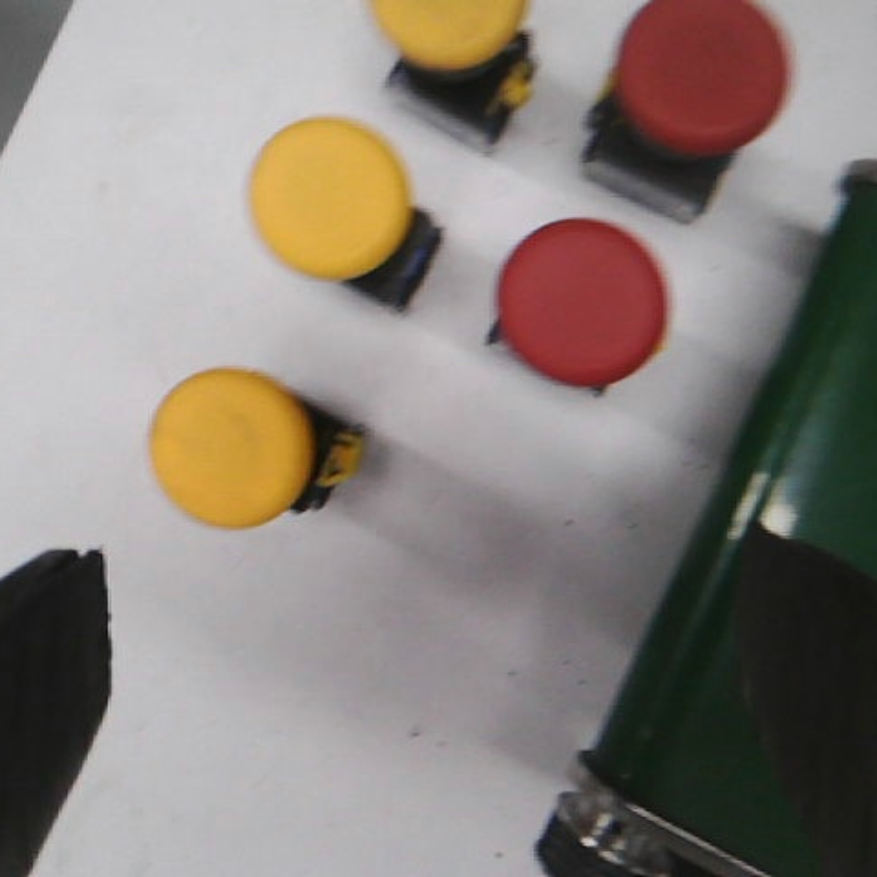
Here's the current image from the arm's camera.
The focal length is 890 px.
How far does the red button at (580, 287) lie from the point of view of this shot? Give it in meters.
It's about 0.198 meters away.
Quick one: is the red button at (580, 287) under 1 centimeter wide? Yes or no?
no
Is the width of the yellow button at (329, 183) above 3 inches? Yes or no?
no
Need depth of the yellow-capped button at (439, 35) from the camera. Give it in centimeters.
Somewhere near 20.4 centimeters.
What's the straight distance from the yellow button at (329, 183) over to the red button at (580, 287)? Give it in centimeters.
I get 6.1 centimeters.
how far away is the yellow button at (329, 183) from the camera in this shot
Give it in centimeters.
The depth is 20.4 centimeters.
